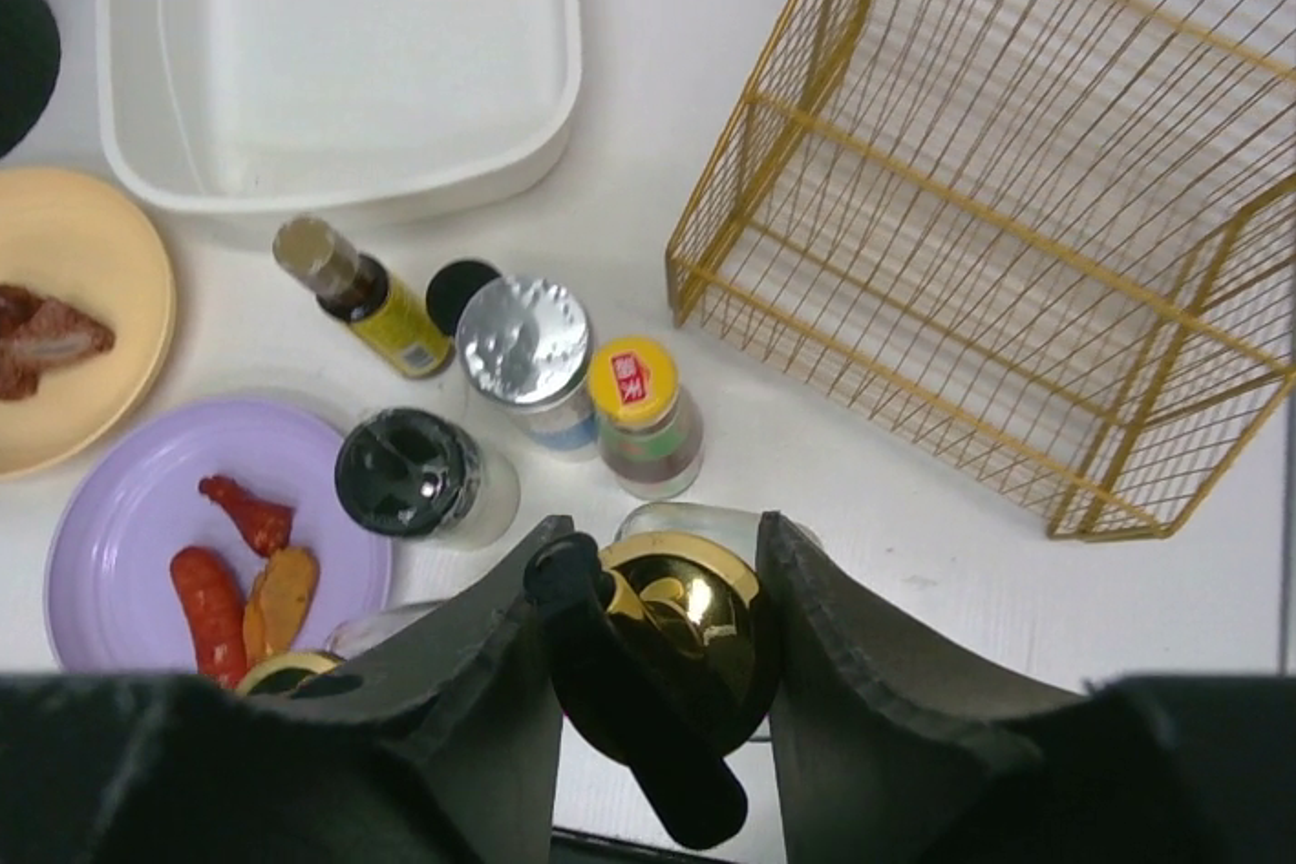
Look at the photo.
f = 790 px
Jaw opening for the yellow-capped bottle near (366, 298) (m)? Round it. roughly 0.03 metres
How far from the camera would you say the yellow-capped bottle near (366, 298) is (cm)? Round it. roughly 38 centimetres
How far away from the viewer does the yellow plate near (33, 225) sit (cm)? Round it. roughly 51 centimetres
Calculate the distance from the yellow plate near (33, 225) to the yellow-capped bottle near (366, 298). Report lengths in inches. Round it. roughly 12 inches
